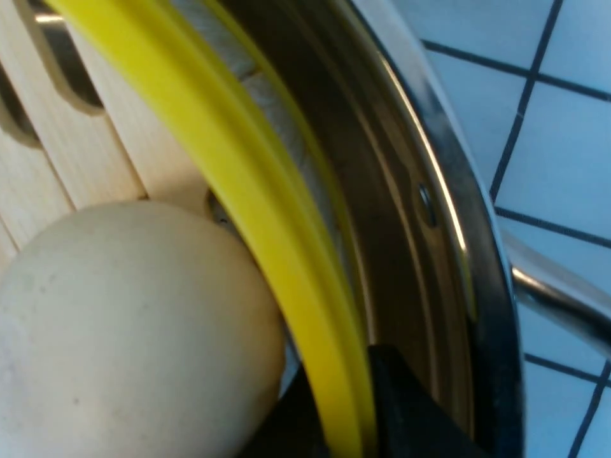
line length the pale bun near (126, 331) to pixel (348, 423)	3.5 centimetres
distance to pixel (566, 413) minus distance to pixel (348, 423)	8.9 centimetres
depth at the pale bun near (126, 331)	8.6 centimetres
greater camera distance (pixel (133, 257), pixel (503, 213))	pixel (503, 213)
pixel (297, 280) distance from viewpoint	7.4 centimetres
which farther pixel (302, 316) vs pixel (514, 119)	pixel (514, 119)
